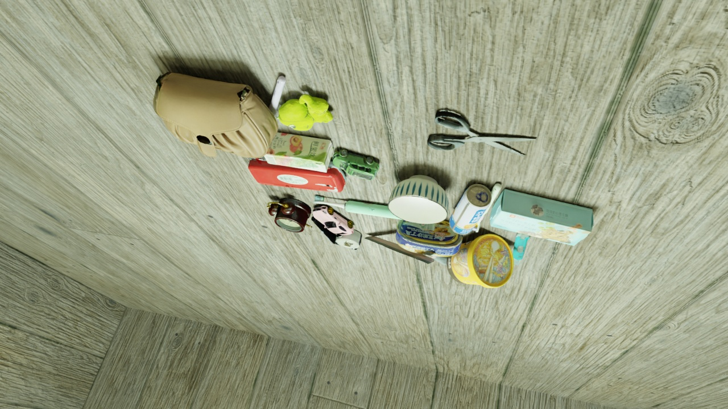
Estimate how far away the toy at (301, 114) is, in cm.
87.9
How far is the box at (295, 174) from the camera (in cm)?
107.4
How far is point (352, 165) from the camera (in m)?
0.977
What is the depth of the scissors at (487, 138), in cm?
84.8
